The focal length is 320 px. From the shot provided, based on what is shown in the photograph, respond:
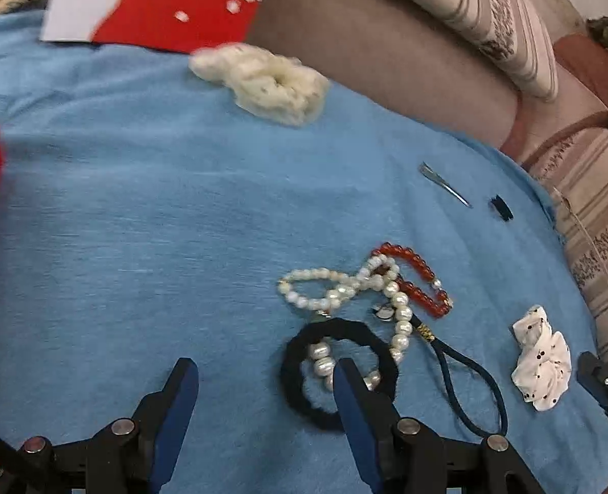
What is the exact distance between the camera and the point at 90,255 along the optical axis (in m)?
0.116

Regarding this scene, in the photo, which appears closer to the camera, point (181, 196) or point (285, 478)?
point (285, 478)

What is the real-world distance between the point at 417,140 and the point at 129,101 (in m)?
0.340

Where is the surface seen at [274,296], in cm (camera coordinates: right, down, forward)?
(-1.4, 2.4, 14.9)

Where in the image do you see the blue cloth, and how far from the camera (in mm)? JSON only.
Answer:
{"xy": [141, 248], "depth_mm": 129}

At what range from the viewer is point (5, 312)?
83 mm

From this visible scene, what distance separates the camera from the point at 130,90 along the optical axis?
0.198 metres

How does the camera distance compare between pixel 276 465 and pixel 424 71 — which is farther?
pixel 424 71

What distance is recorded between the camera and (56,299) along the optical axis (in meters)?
0.099

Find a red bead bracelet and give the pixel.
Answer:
(416,269)

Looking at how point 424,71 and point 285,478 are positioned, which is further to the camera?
point 424,71

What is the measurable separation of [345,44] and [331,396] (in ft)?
1.464

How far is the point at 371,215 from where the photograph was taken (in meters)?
0.217

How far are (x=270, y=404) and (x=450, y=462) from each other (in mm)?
79

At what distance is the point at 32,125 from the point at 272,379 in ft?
0.714

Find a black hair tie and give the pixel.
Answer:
[299, 351]

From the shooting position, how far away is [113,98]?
184 millimetres

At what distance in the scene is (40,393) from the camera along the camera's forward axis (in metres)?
0.076

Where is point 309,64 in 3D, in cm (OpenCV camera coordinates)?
(1.5, -26.5, 39.9)

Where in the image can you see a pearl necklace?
(346, 290)

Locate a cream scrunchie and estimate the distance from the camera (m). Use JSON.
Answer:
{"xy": [269, 79], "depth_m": 0.238}

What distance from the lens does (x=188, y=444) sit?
9.4 cm
